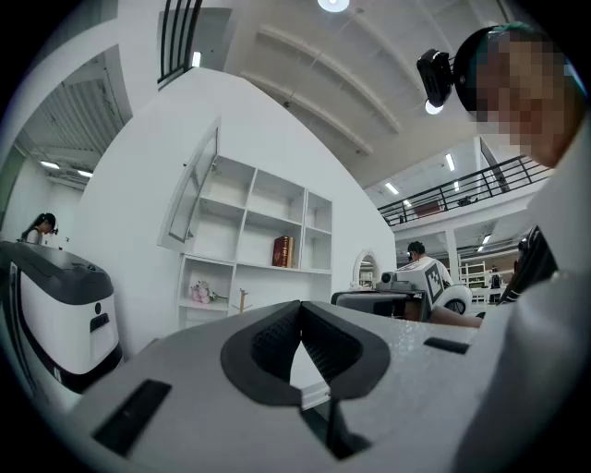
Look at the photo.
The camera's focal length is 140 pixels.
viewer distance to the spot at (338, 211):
155cm.
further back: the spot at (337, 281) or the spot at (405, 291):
The spot at (337, 281).
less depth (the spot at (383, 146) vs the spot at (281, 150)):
The spot at (281, 150).
